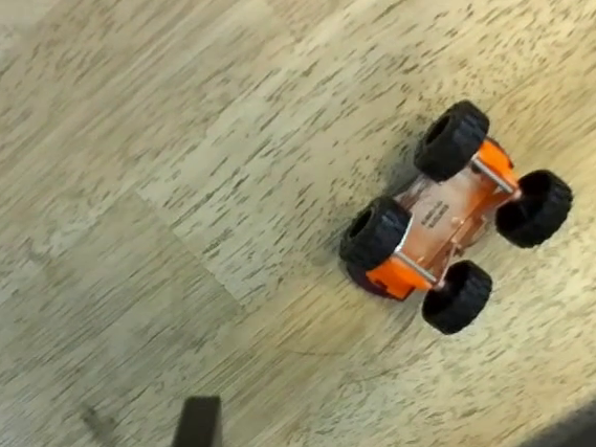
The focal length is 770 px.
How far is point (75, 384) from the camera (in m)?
0.325
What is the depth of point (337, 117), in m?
0.287
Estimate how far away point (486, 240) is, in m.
0.310
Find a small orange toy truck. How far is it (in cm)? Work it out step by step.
Pixel: (414, 230)
Opposite edges: (391, 297), (510, 159)
Apparent span = sqrt((510 - 391)^2 + (297 - 159)^2) = 182 px
Real span: about 6.8 cm
Distance from the camera = focal length * real span / apparent span = 770 * 6.8 / 182 = 28.8 cm
